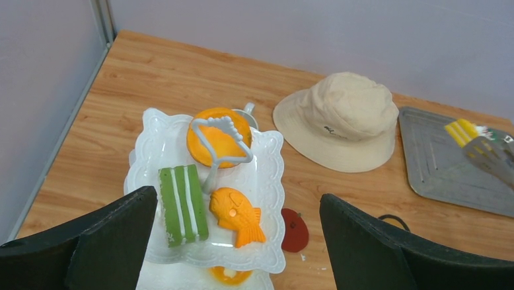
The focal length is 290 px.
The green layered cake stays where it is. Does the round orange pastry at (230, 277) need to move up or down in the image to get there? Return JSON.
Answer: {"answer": "up"}
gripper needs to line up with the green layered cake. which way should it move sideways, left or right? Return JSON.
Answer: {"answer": "left"}
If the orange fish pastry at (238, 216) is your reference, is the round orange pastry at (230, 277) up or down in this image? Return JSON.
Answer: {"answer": "down"}
